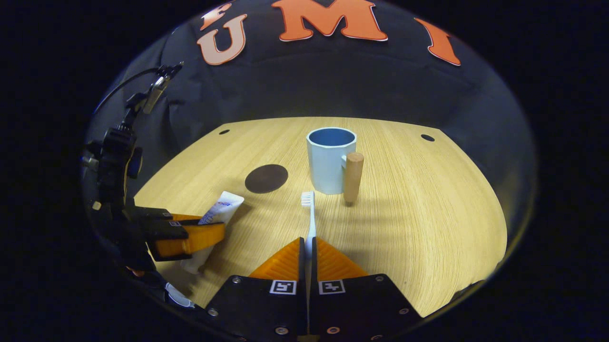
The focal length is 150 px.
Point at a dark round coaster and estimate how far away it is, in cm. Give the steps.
Pixel: (265, 179)
Edge pixels: (245, 185), (287, 171)
Size in pixels = √((287 − 245)² + (185 − 171)²) = 44 px
Physical size ≈ 10.0 cm
Depth = focal length × physical size / size in pixels = 150 × 10.0 / 44 = 34.1 cm
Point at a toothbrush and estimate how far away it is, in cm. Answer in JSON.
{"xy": [307, 198], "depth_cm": 19.9}
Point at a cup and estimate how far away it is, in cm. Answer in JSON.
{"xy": [335, 159], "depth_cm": 22.7}
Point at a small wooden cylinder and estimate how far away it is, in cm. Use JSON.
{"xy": [354, 167], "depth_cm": 18.9}
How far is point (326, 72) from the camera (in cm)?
46.5
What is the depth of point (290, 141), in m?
0.463
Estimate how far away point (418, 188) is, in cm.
25.7
